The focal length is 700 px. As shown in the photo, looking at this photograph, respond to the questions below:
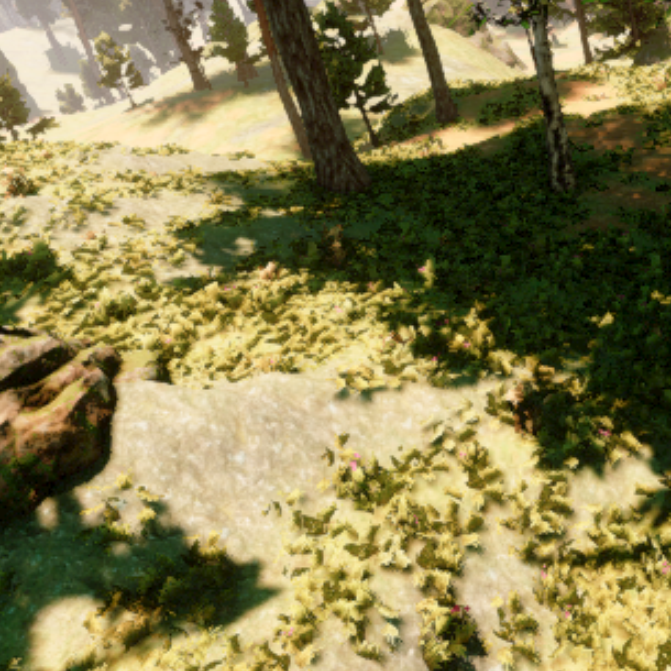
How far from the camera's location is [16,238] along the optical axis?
14.3 metres

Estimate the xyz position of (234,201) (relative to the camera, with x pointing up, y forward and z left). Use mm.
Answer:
(3302, 17137, 2326)

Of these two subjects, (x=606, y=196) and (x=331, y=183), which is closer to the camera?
(x=606, y=196)

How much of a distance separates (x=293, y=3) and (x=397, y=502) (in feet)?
38.0

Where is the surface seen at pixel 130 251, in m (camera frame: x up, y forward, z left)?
(1.68, 13.84, 3.68)

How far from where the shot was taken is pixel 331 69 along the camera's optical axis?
27.1 m

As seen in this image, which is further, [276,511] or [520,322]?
[520,322]

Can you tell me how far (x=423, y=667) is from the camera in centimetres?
764

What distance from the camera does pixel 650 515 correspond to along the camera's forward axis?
29.0 ft

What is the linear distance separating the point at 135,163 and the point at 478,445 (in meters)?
13.6

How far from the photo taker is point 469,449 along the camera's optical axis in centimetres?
933

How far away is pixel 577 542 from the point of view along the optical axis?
8804 millimetres

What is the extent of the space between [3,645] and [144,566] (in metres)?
1.28

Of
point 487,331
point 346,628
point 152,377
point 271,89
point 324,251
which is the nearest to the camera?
point 346,628

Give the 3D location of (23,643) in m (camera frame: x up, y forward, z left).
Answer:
(-2.75, 7.81, 2.80)

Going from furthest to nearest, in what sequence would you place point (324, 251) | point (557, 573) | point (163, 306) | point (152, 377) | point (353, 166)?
point (353, 166) > point (324, 251) > point (163, 306) > point (152, 377) > point (557, 573)

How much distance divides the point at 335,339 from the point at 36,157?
11606mm

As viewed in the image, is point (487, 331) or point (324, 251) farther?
point (324, 251)

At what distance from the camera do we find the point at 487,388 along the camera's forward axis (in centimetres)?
1007

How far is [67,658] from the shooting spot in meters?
7.69

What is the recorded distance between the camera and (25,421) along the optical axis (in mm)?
8393

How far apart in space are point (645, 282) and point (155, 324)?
8.32 meters

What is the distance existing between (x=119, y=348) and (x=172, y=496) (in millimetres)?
3663
